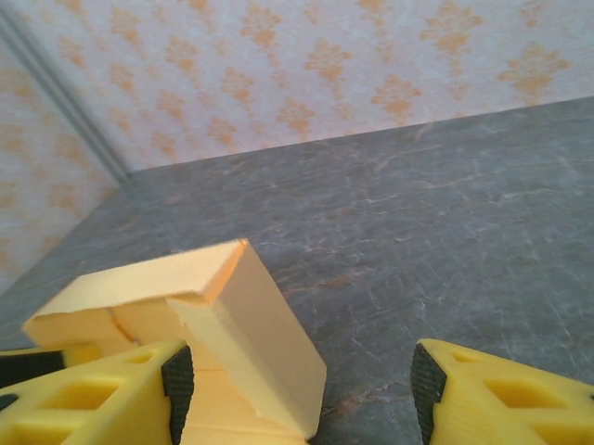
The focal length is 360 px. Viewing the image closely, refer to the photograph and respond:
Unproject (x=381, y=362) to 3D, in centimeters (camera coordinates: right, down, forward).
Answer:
(5.2, 9.2, 23.2)

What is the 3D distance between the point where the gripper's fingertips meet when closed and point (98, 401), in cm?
4.6

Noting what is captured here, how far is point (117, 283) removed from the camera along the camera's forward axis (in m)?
0.195

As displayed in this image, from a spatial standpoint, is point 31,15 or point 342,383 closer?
point 342,383

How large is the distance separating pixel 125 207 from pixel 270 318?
1.628 feet

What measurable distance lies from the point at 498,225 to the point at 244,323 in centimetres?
22.0

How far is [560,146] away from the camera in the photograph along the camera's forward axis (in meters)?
0.323

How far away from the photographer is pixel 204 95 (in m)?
0.553

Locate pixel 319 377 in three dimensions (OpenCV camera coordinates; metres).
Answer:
(0.011, 0.092, 0.210)

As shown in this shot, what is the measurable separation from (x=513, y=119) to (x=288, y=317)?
33.8 centimetres

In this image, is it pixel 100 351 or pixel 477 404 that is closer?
pixel 477 404

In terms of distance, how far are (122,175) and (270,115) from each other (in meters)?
0.390

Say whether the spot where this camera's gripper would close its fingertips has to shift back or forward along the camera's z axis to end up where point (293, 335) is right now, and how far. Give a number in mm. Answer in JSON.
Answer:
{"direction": "forward", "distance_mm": 103}

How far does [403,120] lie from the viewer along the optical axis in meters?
0.459

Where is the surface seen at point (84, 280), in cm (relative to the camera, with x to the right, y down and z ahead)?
(-13.2, 3.7, 22.0)

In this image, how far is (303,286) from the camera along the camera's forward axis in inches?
12.18

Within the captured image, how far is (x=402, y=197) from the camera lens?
1.147 ft

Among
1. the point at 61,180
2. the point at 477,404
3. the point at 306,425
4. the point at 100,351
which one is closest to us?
the point at 477,404

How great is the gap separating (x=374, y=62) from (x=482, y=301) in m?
0.305

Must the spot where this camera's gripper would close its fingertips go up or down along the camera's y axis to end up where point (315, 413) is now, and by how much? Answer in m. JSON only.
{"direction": "down", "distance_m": 0.071}

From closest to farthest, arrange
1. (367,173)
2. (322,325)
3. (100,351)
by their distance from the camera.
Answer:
1. (100,351)
2. (322,325)
3. (367,173)

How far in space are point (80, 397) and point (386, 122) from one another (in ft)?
1.499

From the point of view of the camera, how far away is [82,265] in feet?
1.607

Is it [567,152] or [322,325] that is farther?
[567,152]

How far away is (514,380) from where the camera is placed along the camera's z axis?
70 millimetres

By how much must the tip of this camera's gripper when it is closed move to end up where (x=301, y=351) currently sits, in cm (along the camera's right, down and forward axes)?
(0.0, 3.8, 10.5)

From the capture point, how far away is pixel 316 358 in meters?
0.212
